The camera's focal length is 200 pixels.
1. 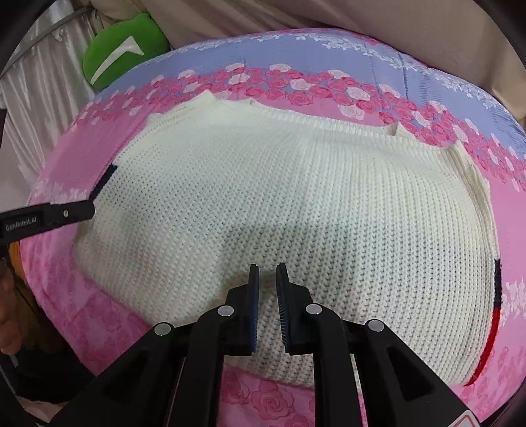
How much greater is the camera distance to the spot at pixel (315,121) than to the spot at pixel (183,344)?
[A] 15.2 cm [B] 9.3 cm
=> A
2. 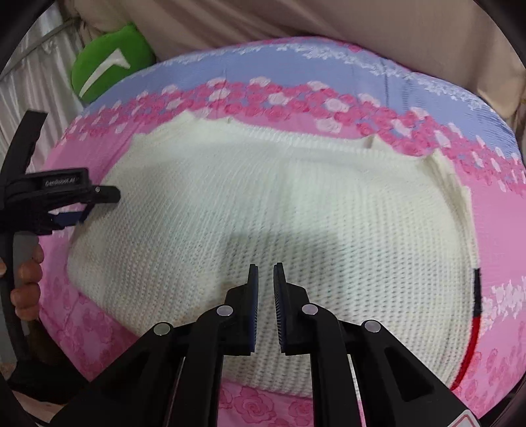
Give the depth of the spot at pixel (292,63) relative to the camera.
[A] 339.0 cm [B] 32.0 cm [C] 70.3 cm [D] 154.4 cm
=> B
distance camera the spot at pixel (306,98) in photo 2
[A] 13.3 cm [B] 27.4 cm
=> B
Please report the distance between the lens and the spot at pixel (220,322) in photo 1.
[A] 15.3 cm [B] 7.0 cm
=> B
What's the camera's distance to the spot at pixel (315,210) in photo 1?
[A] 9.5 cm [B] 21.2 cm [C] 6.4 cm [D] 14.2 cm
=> D
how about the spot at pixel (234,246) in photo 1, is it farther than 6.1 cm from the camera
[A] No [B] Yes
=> B
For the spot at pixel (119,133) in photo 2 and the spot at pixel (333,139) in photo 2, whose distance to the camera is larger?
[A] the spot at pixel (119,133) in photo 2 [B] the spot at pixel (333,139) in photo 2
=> A
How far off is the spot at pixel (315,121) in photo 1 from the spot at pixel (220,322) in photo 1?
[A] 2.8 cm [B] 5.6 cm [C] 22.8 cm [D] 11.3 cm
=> C
